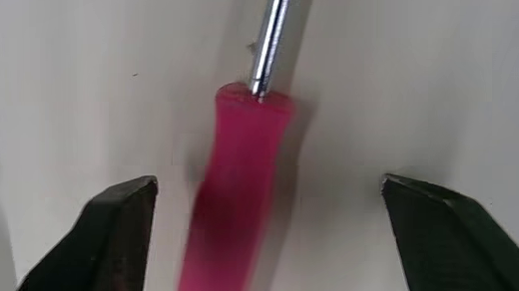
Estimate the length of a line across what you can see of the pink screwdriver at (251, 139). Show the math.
Actual size ~ 1.5 cm
Opposite edges: (215, 132), (278, 145)
Apparent size = sqrt((278 - 215)**2 + (145 - 132)**2) = 64 px
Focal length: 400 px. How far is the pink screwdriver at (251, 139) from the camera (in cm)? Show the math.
Depth = focal length * actual size / apparent size = 400 * 1.5 / 64 = 9.4 cm
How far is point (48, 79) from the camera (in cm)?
10.9
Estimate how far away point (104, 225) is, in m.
0.07
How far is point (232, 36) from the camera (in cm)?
9.3
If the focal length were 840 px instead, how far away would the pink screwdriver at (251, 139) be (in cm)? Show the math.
Depth = focal length * actual size / apparent size = 840 * 1.5 / 64 = 19.7 cm
